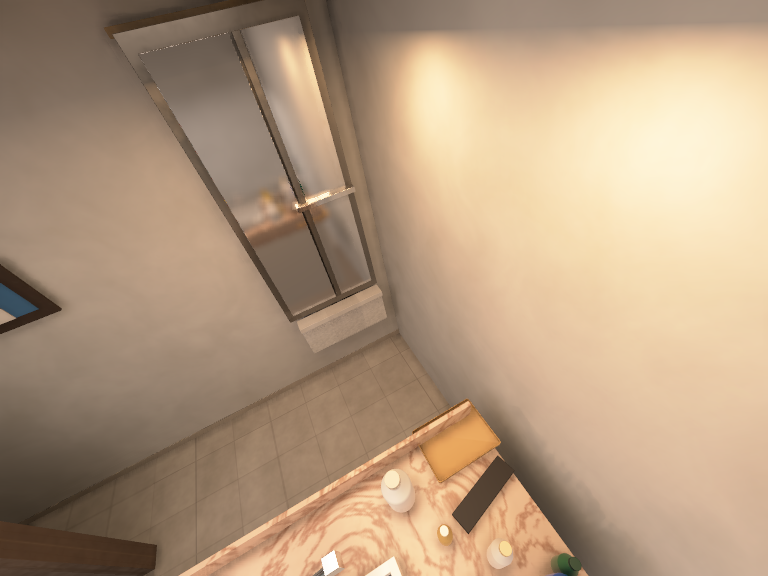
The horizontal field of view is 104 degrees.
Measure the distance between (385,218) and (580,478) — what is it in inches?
57.24

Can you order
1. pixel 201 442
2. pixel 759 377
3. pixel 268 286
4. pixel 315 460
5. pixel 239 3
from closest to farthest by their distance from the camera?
pixel 759 377
pixel 239 3
pixel 268 286
pixel 315 460
pixel 201 442

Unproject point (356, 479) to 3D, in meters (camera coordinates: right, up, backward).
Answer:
(-0.109, -0.760, -1.188)

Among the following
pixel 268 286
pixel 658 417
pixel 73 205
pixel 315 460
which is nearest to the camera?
pixel 658 417

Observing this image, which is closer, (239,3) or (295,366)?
(239,3)

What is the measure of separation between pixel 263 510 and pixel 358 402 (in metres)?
0.920

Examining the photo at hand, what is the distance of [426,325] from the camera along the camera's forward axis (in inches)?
76.11

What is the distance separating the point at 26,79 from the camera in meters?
1.021

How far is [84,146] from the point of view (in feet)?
3.861

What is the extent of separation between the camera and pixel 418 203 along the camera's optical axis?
1.273 metres

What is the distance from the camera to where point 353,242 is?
72.95 inches

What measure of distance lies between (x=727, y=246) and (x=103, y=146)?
1.861 m

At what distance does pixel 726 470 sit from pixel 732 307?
0.357 meters

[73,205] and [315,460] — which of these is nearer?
[73,205]

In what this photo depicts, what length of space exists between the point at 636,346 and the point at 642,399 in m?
0.143

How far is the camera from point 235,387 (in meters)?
2.309

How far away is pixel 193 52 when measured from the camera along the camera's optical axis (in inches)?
42.14

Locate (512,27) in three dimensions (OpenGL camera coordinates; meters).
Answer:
(0.246, 0.499, -0.574)

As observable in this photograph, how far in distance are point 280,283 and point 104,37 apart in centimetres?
118.4

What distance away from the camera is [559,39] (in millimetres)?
509

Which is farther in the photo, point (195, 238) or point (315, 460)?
point (315, 460)

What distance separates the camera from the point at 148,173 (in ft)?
4.310

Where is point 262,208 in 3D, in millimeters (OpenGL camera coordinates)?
(-605, 396, -1492)
